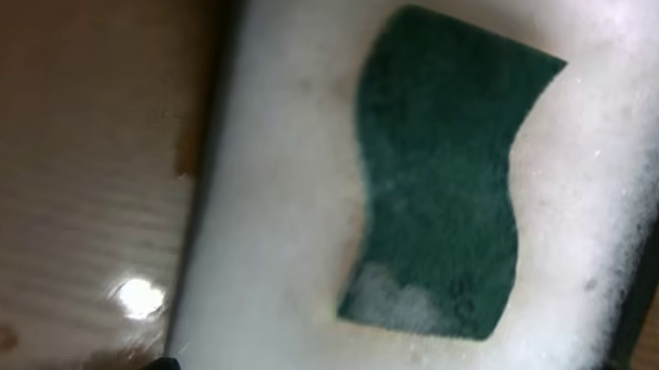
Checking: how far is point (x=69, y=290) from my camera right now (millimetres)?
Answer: 196mm, roughly.
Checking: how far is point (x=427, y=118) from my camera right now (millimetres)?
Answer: 177mm, roughly.
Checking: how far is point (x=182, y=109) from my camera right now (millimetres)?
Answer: 191mm, roughly.
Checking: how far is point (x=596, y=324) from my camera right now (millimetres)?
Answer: 205mm, roughly.
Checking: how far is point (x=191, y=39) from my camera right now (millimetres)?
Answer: 187mm, roughly.
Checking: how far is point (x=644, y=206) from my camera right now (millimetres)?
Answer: 194mm, roughly.
